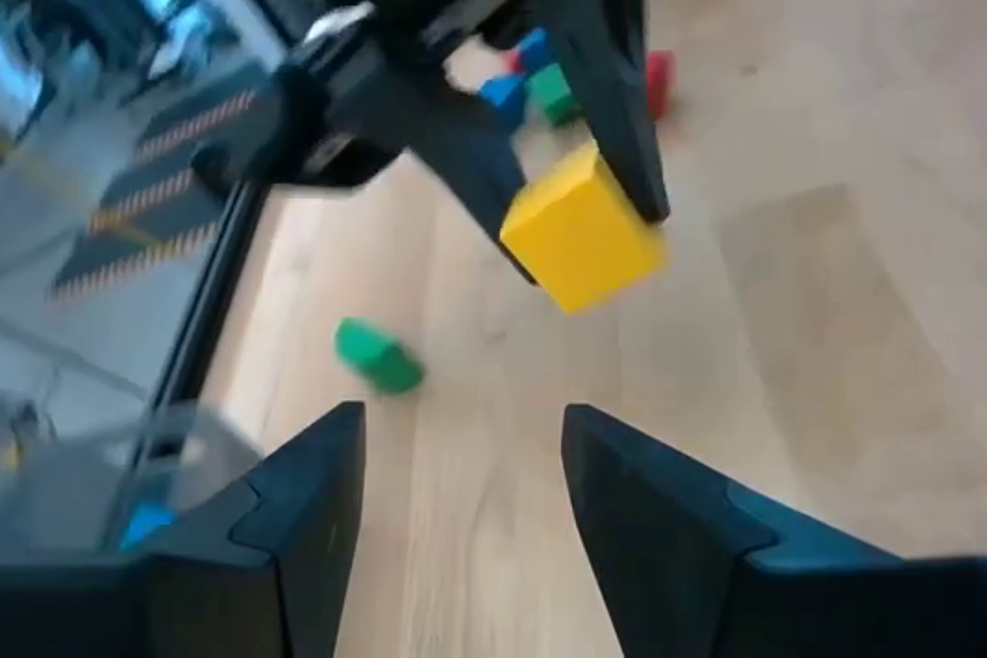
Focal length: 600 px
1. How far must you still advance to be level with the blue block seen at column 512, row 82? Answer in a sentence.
The blue block seen at column 512, row 82 lies ahead of the gripper tips, along the gripper axis, by 294 mm.
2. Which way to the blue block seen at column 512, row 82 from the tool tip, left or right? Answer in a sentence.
Aligning the TCP with the blue block seen at column 512, row 82 requires a shift to the right.
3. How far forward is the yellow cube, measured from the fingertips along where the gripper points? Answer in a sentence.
The axial distance from the jaws to the yellow cube is 47 mm.
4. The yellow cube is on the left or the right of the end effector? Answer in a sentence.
The side of the gripper that the yellow cube is on is the right.
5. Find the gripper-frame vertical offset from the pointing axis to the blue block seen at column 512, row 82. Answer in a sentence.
In gripper coordinates, the vertical correction needed to align with the blue block seen at column 512, row 82 is 73 mm up.
